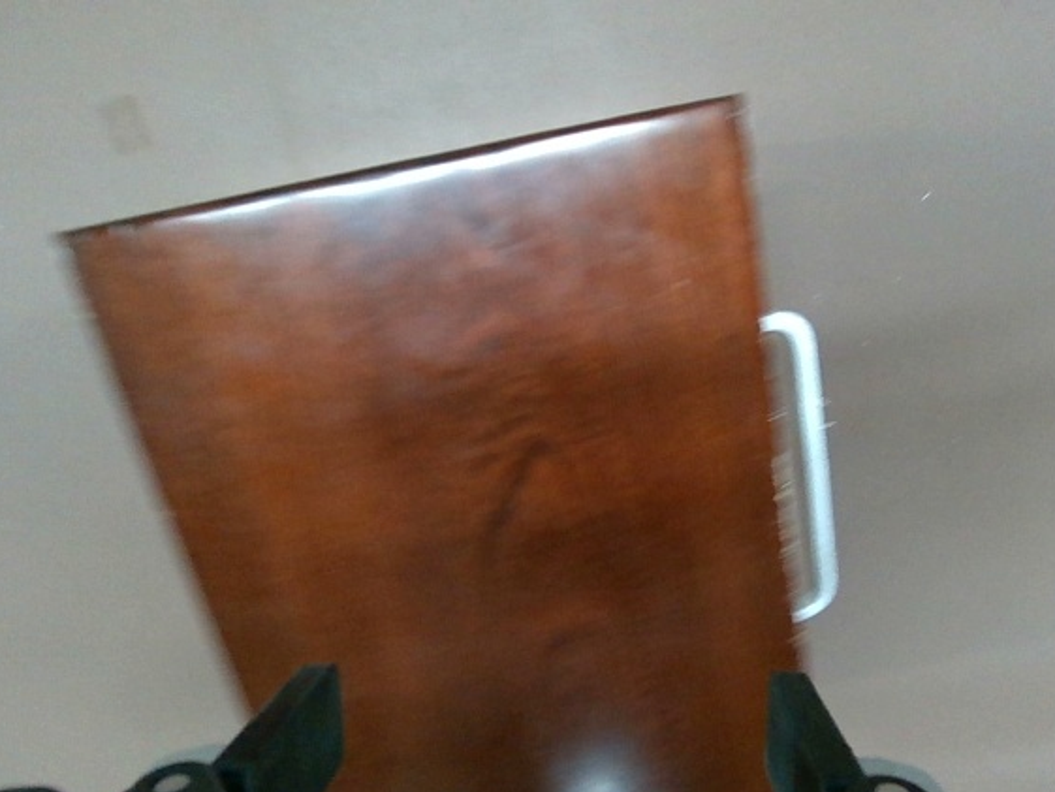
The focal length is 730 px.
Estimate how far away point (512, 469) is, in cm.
30.3
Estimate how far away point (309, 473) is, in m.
0.299
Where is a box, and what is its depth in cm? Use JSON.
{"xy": [465, 488], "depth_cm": 30.4}
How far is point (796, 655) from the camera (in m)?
0.339
